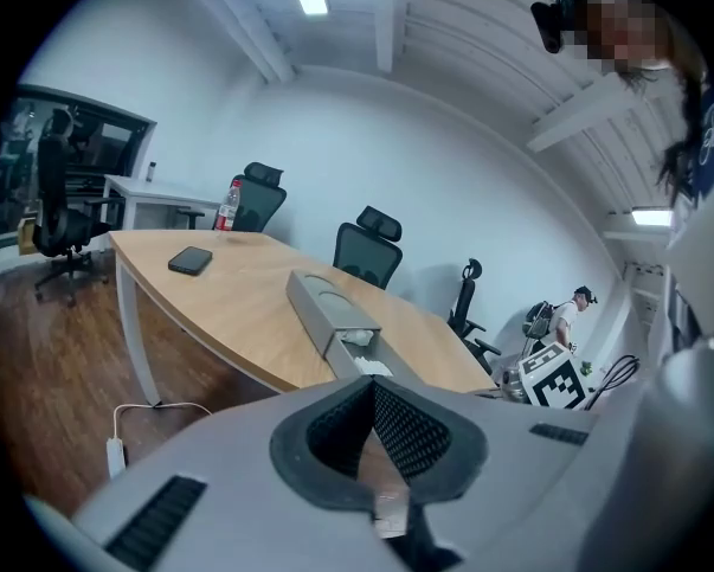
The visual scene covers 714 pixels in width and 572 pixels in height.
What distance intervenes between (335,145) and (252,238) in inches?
56.47

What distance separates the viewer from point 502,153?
4.428ft

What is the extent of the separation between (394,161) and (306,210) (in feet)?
3.33

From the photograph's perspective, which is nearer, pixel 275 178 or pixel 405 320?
pixel 405 320

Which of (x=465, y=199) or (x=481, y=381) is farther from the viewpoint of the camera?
(x=465, y=199)

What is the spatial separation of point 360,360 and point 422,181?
1.83 m

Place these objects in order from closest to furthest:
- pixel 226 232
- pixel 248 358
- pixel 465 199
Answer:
1. pixel 248 358
2. pixel 226 232
3. pixel 465 199

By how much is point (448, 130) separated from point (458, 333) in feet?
6.71

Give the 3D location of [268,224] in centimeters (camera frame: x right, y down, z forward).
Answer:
(-96.4, -66.7, 179.1)

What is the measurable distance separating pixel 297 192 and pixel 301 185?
82 mm

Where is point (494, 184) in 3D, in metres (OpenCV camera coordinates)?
(1.449, -1.106, 1.459)

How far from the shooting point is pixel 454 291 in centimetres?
175.4

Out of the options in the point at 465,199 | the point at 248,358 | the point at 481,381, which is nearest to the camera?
the point at 248,358

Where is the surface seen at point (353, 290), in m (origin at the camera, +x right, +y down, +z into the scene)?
(-0.015, 0.020, 0.753)

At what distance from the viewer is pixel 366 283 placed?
0.98m

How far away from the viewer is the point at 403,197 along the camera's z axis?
1.62 m

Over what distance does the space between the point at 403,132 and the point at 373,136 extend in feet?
1.01

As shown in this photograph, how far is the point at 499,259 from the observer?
1.62 m

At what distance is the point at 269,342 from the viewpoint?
0.905ft

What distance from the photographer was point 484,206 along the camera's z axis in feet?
5.03

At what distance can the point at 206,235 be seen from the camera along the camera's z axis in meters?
0.58

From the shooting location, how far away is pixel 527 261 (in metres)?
1.58

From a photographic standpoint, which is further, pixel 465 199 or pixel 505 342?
pixel 505 342
